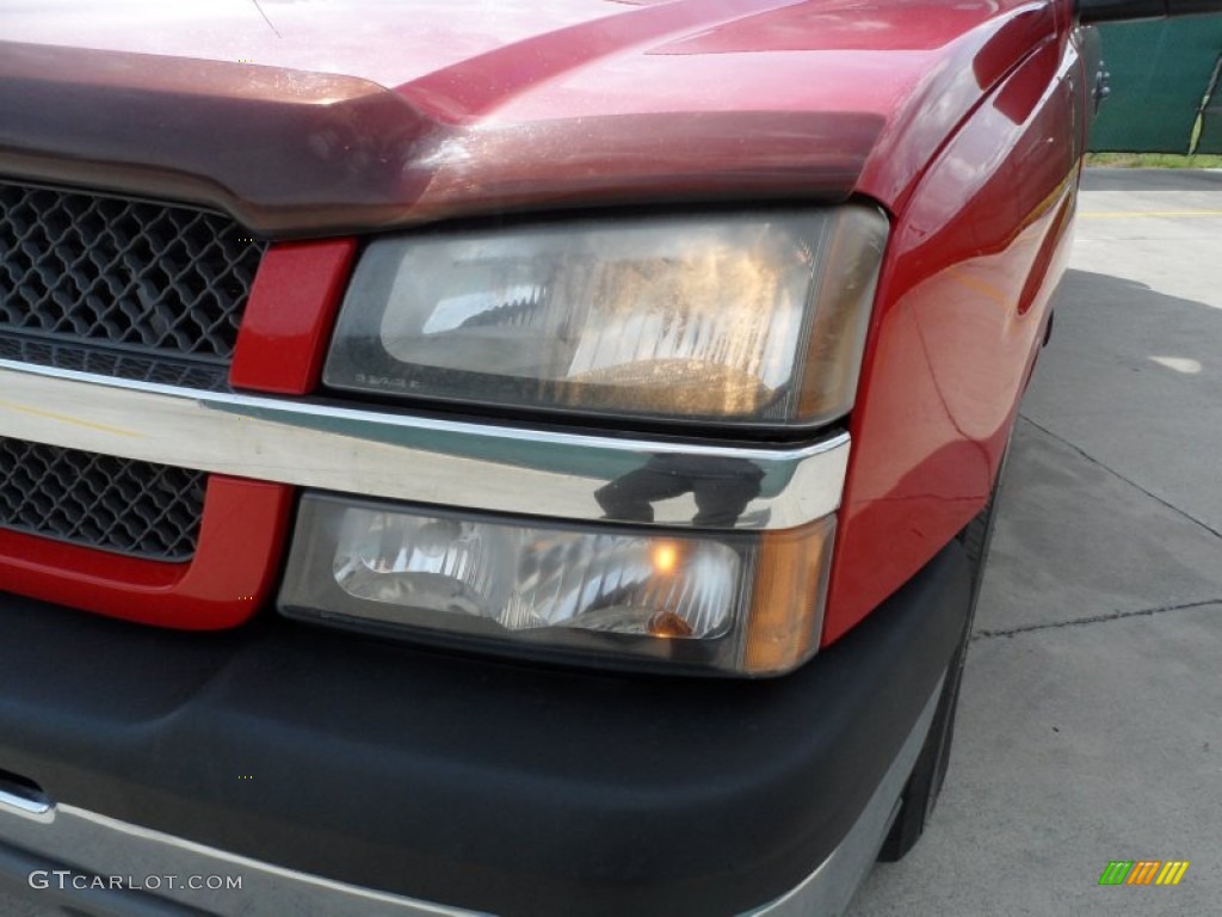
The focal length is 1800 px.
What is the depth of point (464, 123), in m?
1.42
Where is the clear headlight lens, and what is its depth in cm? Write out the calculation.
Position in the image: (622, 314)
Edges: (339, 324), (866, 309)
Size in pixels = √((866 - 339)² + (324 - 309)²) = 527 px
Actual size ≈ 40.3 cm
Distance from the camera = focal length × actual size / size in pixels = 1800 × 40.3 / 527 = 137.6 cm
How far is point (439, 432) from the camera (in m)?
1.37
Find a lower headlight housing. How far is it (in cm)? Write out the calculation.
Position in the image: (563, 588)
Edges: (290, 562), (818, 607)
Size in pixels = √((818 - 290)² + (607 - 562)²) = 530 px
Actual size ≈ 41.1 cm
Distance from the camera = focal length × actual size / size in pixels = 1800 × 41.1 / 530 = 139.6 cm
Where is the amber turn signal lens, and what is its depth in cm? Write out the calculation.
Position in the image: (788, 597)
Edges: (767, 674), (812, 522)
Size in pixels = √((812 - 767)² + (674 - 522)²) = 159 px
Actual size ≈ 12.2 cm
Distance from the camera = focal length × actual size / size in pixels = 1800 × 12.2 / 159 = 138.1 cm
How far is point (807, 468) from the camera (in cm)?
135.0
